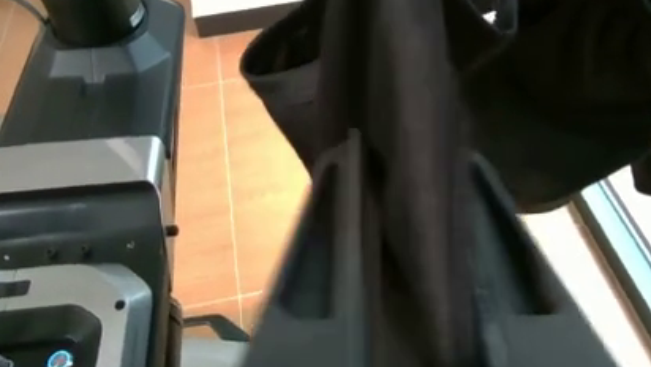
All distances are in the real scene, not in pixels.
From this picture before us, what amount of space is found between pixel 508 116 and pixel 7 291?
20.86 inches

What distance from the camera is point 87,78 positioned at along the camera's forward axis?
49.9 cm

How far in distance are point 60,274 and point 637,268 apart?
4.300ft

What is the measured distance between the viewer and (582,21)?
1.501ft

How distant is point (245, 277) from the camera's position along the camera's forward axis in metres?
1.329

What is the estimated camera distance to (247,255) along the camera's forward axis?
4.485 feet

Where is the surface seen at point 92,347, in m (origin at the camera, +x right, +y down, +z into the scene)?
(-0.163, 0.115, 0.369)

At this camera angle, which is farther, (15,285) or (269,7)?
(269,7)

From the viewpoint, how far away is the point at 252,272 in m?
1.335

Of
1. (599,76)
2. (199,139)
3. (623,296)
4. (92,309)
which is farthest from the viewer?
(199,139)

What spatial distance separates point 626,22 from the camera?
0.436m

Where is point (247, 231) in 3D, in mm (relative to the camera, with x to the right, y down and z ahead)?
(-210, 132, 1411)

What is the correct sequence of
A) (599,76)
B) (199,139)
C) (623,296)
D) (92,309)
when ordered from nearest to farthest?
(92,309), (599,76), (623,296), (199,139)

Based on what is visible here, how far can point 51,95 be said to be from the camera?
48.8 cm

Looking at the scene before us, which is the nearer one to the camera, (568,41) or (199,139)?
(568,41)

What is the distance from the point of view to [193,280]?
133.2cm

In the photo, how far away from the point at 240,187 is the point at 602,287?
1023mm

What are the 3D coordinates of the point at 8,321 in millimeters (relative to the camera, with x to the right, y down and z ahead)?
(-225, 99, 377)

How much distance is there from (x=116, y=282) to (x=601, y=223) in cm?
129.4

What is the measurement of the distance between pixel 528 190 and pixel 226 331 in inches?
25.14

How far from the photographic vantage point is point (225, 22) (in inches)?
75.68

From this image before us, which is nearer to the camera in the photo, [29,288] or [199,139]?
[29,288]
